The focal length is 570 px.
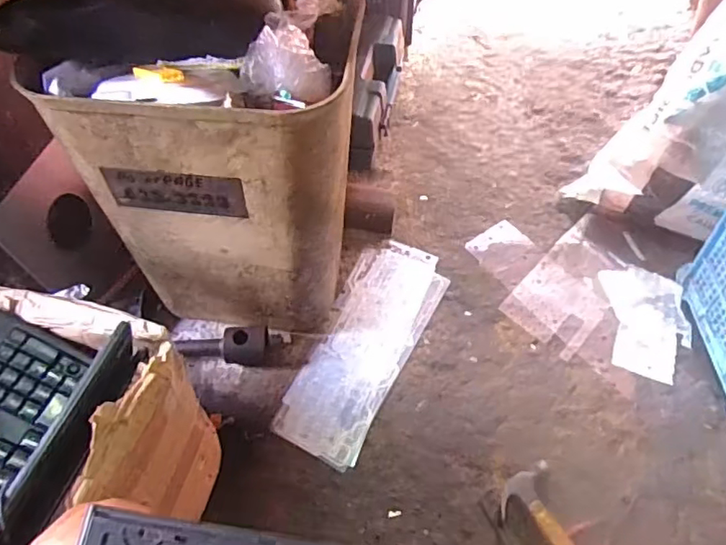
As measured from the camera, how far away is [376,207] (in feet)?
3.570

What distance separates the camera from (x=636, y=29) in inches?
60.08

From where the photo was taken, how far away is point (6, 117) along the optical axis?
31.16 inches

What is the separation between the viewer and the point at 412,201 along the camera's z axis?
3.819 ft

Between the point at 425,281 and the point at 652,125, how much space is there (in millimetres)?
500

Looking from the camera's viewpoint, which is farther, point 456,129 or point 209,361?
point 456,129

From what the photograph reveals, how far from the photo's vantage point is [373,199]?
1.081 meters

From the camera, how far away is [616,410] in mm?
923

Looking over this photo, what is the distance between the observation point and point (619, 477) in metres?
0.868

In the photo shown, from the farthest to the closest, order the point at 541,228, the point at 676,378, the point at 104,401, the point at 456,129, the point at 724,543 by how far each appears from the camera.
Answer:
1. the point at 456,129
2. the point at 541,228
3. the point at 676,378
4. the point at 724,543
5. the point at 104,401

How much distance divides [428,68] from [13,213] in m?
1.012

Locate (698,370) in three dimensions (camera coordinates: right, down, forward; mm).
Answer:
(538, 152, 960)

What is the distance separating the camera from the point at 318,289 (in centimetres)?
87.0

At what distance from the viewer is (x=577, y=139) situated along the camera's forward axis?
4.232 ft

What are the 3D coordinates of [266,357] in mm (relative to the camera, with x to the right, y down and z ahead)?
(-163, 139, 951)

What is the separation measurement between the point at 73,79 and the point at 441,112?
0.905m

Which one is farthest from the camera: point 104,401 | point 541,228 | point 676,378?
point 541,228

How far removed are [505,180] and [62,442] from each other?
3.207 ft

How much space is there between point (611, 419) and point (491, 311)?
0.242 m

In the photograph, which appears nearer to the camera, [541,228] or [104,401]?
[104,401]

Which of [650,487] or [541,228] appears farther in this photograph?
[541,228]

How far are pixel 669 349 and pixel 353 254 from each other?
21.96 inches

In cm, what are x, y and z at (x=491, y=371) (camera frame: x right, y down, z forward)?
(20.9, 15.8, 96.1)
